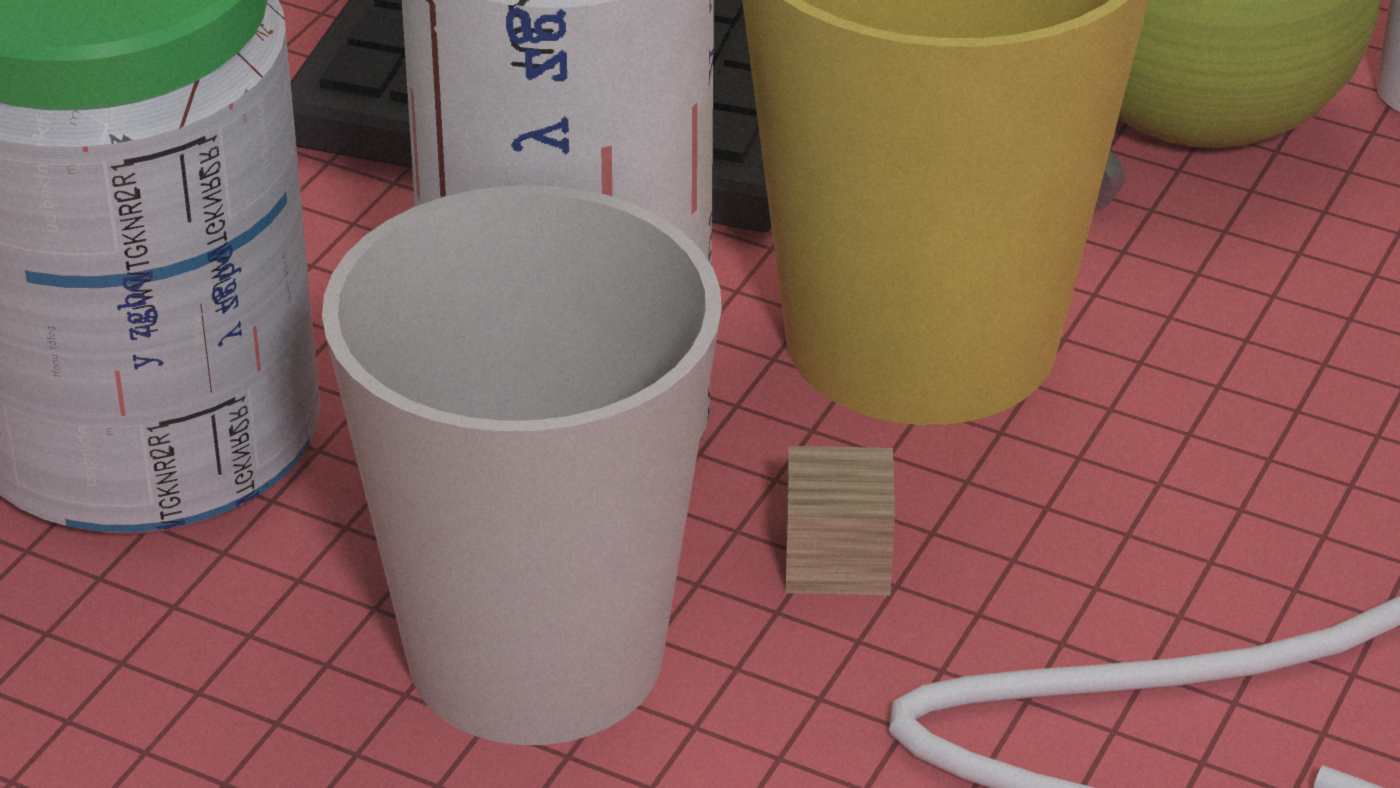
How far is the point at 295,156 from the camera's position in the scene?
2.222ft

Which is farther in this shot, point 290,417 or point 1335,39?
point 1335,39

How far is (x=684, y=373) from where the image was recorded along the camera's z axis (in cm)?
59.7

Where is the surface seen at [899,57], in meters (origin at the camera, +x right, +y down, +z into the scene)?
(0.041, -0.068, 0.653)

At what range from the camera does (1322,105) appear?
79.4cm

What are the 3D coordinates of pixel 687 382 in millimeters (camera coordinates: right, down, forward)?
(-2, -2, 599)

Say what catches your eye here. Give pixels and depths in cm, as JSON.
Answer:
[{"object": "cup", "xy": [527, 508], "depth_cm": 59.9}]

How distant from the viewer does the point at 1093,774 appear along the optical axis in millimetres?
646

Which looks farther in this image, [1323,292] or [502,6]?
[1323,292]

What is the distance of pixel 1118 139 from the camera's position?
2.682 ft

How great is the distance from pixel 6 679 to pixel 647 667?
13.4cm

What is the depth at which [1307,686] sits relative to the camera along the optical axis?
2.185 feet

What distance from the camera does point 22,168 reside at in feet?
2.07

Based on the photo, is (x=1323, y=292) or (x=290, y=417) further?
(x=1323, y=292)

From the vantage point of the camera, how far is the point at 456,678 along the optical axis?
2.108ft

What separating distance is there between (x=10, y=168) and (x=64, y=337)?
1.65 inches

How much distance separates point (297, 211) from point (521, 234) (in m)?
0.06

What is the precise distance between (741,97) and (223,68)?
192 mm
